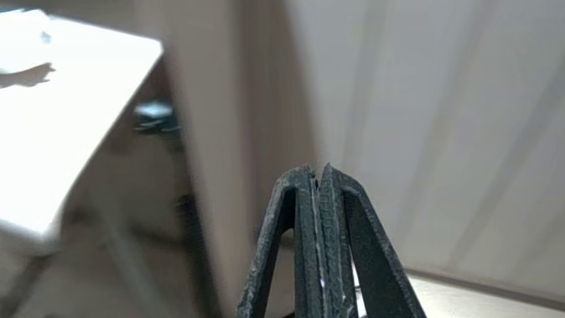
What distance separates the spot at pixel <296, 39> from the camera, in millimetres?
Around 694 millimetres.

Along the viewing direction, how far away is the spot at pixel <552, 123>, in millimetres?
The camera is 670 millimetres from the spot at pixel <552, 123>.

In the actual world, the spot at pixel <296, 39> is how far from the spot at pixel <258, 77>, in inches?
Close to 3.8 inches.

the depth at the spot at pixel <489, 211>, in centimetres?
Estimated at 84.2 centimetres.

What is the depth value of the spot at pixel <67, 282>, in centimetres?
Roughly 114.8 centimetres.

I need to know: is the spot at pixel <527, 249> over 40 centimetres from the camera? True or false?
true

